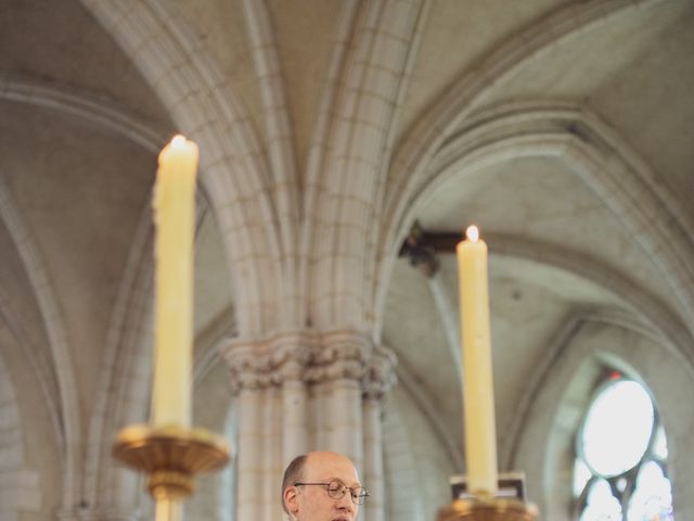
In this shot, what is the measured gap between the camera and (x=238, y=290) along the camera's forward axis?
12164mm

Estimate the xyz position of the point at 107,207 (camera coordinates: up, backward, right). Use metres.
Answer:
(0.61, -16.86, -2.76)

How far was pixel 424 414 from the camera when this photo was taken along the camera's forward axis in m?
20.5

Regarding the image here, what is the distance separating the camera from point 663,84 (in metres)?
15.3

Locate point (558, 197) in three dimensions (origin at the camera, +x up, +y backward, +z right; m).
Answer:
(0.74, -16.98, 2.47)

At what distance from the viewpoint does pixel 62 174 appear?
16484 millimetres

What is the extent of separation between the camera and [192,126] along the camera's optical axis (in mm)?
12492

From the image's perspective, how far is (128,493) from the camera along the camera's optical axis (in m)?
16.8

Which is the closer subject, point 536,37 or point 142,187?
point 536,37

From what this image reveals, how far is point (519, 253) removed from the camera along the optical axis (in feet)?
58.7

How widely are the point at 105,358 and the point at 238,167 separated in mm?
5394

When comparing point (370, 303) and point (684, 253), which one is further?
point (684, 253)

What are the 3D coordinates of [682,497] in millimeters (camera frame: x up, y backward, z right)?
(-2810, -17312, 3981)

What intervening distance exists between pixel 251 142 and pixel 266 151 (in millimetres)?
157

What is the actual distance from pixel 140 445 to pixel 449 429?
710 inches

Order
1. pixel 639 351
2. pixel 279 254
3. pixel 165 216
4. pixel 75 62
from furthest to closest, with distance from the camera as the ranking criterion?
1. pixel 639 351
2. pixel 75 62
3. pixel 279 254
4. pixel 165 216

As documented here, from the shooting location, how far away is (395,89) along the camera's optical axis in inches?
498

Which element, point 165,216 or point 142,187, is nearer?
point 165,216

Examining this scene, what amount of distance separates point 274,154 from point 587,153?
186 inches

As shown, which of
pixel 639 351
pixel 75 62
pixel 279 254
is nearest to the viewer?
pixel 279 254

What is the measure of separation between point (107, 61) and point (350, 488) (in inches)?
431

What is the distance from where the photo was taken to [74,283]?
55.8 feet

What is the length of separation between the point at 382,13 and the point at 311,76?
812 millimetres
